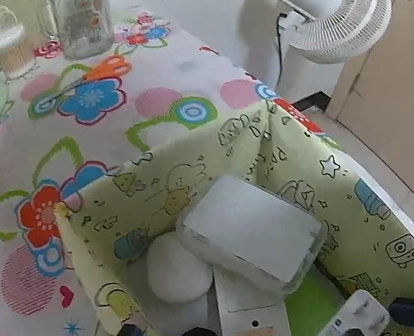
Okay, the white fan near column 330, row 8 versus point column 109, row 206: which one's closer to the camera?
point column 109, row 206
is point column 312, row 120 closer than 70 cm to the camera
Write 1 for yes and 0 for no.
0
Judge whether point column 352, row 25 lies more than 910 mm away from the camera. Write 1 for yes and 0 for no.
0
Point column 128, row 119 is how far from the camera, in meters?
0.321
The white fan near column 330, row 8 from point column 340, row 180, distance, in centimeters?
56.7
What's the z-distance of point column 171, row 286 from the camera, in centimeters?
18.9
